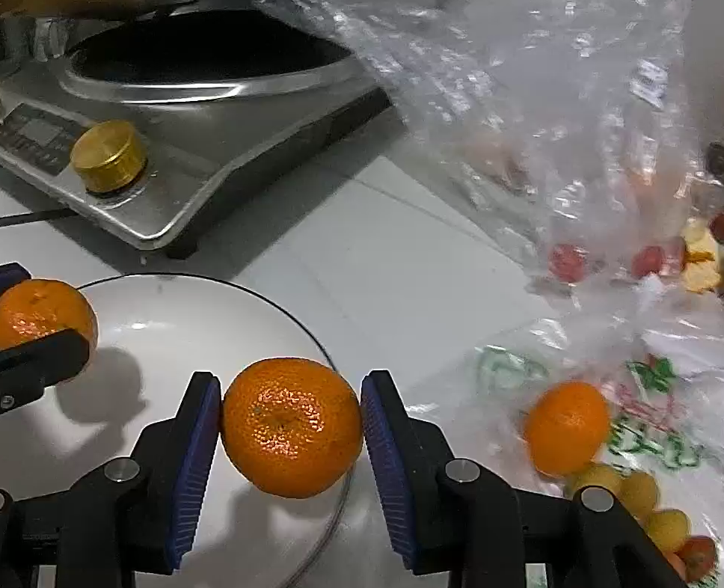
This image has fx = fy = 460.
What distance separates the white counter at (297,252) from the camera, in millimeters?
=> about 299 mm
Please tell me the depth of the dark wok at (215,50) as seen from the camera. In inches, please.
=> about 12.1 in
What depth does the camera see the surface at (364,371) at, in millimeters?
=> about 237 mm
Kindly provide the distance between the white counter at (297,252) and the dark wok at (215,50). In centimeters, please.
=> about 17.5 cm
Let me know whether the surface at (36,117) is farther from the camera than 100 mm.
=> yes
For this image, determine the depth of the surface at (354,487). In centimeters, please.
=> about 18.6 cm
